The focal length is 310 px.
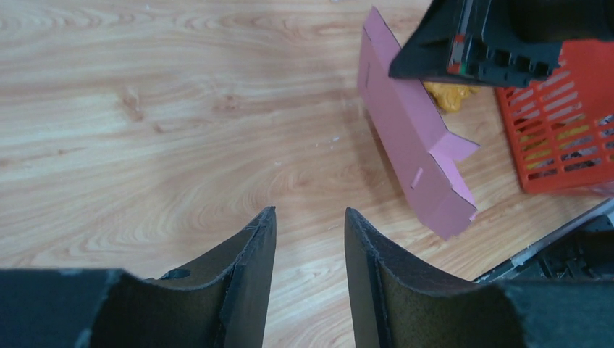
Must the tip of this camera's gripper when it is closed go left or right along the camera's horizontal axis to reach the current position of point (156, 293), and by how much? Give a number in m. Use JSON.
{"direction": "left", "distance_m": 0.019}

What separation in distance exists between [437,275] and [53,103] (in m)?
0.326

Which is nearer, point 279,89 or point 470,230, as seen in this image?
point 279,89

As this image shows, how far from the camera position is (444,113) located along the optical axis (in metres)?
0.448

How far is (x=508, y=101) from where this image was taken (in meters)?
0.481

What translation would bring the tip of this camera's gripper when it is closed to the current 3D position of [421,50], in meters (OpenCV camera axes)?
(0.078, -0.107, 0.071)

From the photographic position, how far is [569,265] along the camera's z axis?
42.7cm

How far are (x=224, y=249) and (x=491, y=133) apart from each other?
49.5 centimetres

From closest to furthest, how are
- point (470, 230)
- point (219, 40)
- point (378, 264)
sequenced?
1. point (378, 264)
2. point (219, 40)
3. point (470, 230)

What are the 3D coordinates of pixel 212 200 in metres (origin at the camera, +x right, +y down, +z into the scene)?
(-0.093, 0.022, 0.291)

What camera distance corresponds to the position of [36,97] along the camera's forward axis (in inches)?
10.24

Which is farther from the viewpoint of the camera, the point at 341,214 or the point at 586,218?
the point at 586,218

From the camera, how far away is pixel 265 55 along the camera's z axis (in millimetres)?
360

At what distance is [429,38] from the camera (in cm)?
21.4

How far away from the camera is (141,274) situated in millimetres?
252

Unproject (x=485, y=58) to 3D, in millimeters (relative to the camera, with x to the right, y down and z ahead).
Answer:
(91, -63, 164)

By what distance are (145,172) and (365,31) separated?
23.9 cm

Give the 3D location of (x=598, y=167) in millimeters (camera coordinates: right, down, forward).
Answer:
(337, -12, 365)

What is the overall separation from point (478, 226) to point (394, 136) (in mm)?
226

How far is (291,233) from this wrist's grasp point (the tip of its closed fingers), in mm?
166

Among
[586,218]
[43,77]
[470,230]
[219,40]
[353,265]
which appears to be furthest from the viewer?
[586,218]

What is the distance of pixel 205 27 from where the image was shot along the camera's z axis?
1.118 ft

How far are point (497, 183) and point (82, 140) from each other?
0.498m

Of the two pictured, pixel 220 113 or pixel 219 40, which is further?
pixel 219 40

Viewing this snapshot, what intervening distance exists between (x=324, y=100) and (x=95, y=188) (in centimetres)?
24.8

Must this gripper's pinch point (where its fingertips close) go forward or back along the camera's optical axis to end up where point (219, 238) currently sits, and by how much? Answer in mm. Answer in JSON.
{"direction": "forward", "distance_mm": 133}

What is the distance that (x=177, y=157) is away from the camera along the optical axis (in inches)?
11.40
